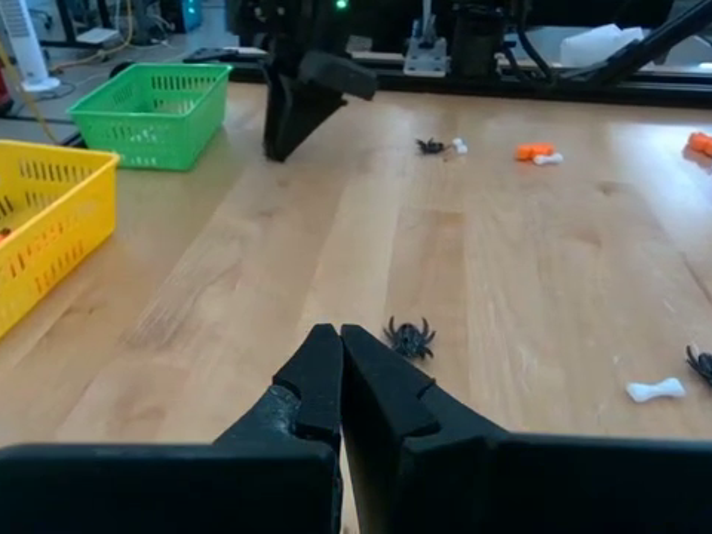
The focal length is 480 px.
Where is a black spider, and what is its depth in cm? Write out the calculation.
Position in the image: (410, 340)
Opposite edges: (387, 338), (432, 338)
Size in pixels = 432 − 387 = 45 px
Actual size ≈ 2.4 cm
Distance from the camera = focal length × actual size / size in pixels = 480 × 2.4 / 45 = 25.6 cm
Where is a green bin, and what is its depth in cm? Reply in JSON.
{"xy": [150, 117], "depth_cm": 39.2}
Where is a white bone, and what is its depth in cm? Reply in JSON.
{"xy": [644, 392], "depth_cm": 22.7}
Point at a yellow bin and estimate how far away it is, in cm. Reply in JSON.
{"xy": [31, 190], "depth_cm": 36.3}
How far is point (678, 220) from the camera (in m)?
0.349
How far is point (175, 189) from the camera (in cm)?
40.8
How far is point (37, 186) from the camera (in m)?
0.359
